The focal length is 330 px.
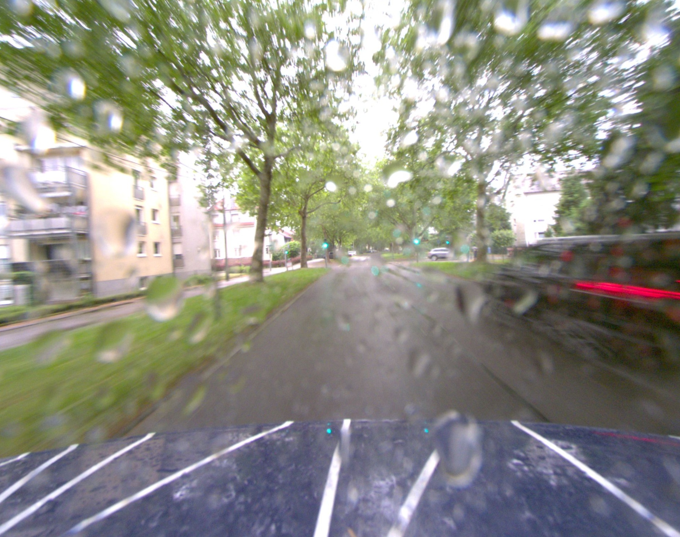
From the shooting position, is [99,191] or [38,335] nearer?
[38,335]

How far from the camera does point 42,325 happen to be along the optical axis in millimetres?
11135

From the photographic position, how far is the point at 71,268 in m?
19.3

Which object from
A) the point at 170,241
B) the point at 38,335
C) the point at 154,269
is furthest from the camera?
the point at 170,241

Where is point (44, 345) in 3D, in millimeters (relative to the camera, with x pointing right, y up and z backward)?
(-6572, -1675, -7305)

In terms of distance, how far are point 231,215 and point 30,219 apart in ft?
119

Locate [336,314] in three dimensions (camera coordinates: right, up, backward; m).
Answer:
(-0.22, -1.24, -9.01)

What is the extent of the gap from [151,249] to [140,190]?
15.0 ft

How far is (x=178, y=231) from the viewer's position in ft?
95.9

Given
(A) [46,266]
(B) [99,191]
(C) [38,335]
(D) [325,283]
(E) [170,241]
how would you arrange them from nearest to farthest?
1. (C) [38,335]
2. (D) [325,283]
3. (A) [46,266]
4. (B) [99,191]
5. (E) [170,241]

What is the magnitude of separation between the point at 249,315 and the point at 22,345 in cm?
530

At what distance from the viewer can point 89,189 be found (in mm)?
20336

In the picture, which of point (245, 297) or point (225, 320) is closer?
point (225, 320)

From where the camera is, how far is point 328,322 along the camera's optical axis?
7.88 meters

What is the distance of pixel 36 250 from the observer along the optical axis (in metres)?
20.8

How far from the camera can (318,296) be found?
12.8 metres

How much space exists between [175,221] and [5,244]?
433 inches

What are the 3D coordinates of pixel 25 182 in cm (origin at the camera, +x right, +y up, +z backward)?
(-1846, 497, -1896)

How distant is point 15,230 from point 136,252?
6.47 metres

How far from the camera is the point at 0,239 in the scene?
816 inches

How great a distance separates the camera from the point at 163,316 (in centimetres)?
958

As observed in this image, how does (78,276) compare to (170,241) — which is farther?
(170,241)

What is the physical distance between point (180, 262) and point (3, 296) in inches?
435
